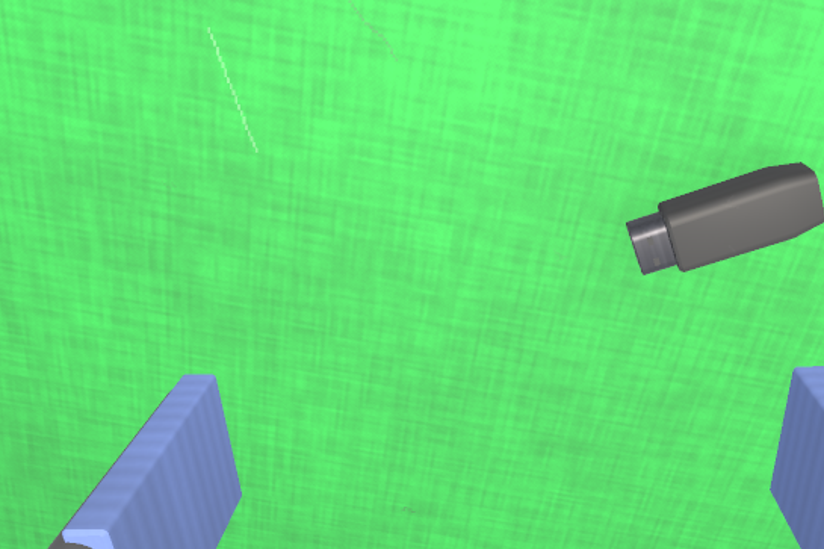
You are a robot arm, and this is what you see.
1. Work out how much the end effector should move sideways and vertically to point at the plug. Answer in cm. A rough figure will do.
4 centimetres right, then 3 centimetres up.
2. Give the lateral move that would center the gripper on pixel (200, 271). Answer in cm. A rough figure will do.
6 centimetres left.
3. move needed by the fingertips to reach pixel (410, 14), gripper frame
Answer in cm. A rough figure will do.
2 centimetres left, then 6 centimetres up, then 4 centimetres forward.
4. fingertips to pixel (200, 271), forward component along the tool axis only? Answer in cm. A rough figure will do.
Roughly 4 centimetres.
